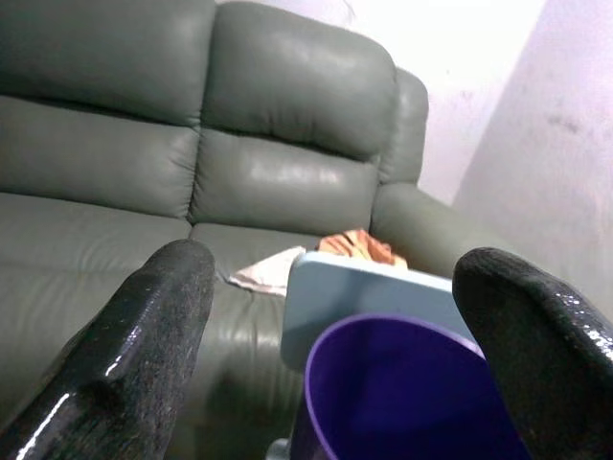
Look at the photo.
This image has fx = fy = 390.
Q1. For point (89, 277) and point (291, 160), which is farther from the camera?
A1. point (291, 160)

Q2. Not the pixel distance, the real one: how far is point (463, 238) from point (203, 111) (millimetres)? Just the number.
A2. 726

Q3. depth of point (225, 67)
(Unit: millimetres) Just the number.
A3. 983

